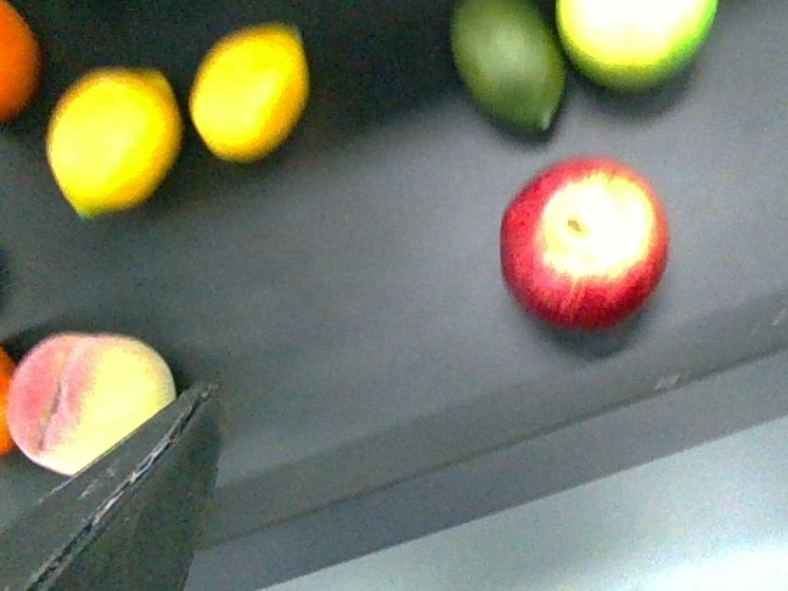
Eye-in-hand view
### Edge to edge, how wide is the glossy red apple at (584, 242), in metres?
Somewhere near 0.079 metres.

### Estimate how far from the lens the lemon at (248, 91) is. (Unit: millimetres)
Somewhere near 394 millimetres.

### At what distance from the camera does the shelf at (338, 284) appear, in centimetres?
39.3 centimetres, roughly.

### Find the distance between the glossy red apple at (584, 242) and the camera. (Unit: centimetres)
It's roughly 31.5 centimetres from the lens.

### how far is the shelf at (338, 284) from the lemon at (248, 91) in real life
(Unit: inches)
Roughly 4.7 inches.

